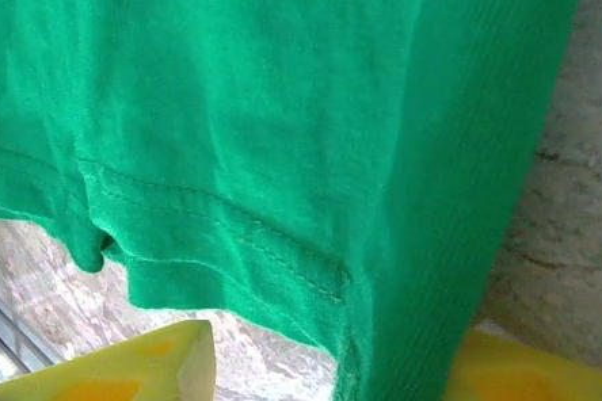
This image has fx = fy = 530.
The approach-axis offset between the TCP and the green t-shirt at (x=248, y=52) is 1.2in.
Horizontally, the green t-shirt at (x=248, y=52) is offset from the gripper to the left.
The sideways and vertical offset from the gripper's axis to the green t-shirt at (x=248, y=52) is 0.4in to the left and 1.7in up.
